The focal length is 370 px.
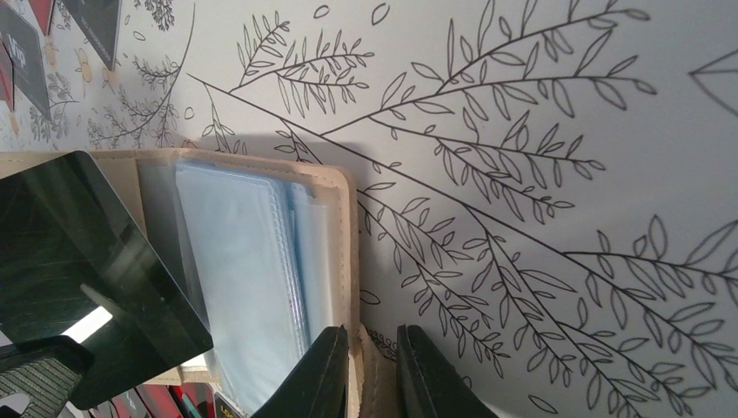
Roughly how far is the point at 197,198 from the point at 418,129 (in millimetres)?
81

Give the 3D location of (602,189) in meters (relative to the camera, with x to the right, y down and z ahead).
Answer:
(0.038, -0.004, 0.061)

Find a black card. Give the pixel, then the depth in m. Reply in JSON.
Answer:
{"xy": [87, 270], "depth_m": 0.128}

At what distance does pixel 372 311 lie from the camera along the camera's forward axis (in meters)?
0.102

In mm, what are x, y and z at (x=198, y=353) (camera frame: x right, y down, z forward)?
(-65, 53, 140)

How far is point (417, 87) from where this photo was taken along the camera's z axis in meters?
0.077

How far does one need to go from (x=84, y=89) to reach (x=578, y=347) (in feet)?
0.760

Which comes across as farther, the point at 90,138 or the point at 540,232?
the point at 90,138

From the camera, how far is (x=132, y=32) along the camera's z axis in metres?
0.141

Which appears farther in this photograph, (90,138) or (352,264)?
(90,138)

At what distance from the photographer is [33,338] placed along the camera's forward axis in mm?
132

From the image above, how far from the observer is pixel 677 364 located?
0.061 metres

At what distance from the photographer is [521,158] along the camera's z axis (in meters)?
0.068

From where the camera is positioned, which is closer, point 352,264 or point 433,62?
point 433,62

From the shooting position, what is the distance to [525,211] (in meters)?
0.070

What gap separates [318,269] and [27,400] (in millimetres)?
115

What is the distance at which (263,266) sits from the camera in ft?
0.365

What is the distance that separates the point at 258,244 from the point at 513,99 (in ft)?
0.257
